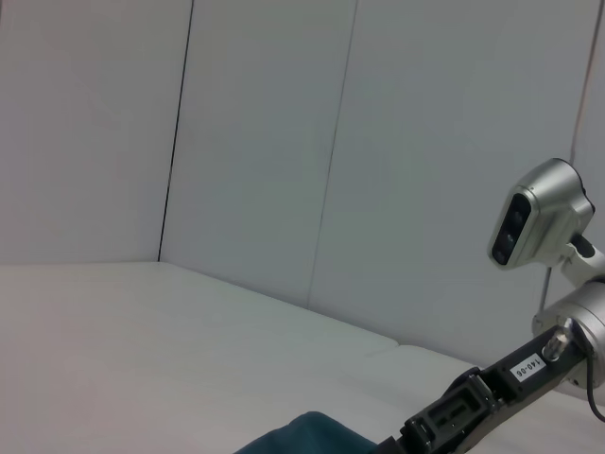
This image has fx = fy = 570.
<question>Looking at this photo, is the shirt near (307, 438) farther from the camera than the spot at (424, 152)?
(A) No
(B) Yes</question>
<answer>A</answer>
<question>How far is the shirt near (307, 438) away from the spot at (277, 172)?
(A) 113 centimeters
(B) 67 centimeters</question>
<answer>B</answer>
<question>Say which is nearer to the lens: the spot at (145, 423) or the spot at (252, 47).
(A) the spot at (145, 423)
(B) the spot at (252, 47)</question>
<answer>A</answer>
